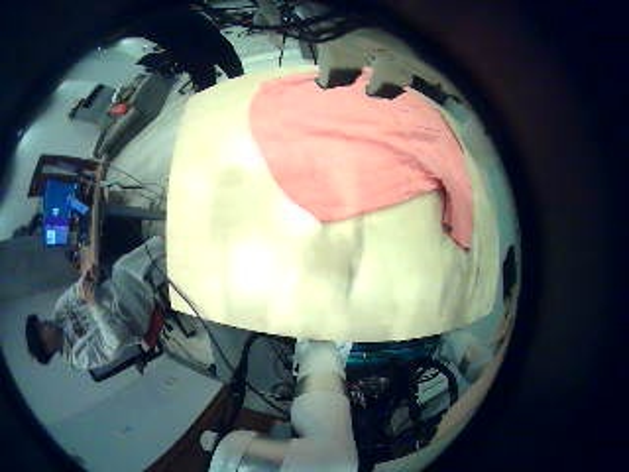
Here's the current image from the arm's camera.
Give the pixel coordinates of any shirt.
Answer:
<364, 148>
how far the point at <313, 136> from the point at <364, 325>
Answer:
39.1 centimeters.
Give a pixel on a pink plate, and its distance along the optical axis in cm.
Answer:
I can't tell, because I don't see any pink plate.
Any table in view? Answer yes or no.
Answer:
Yes.
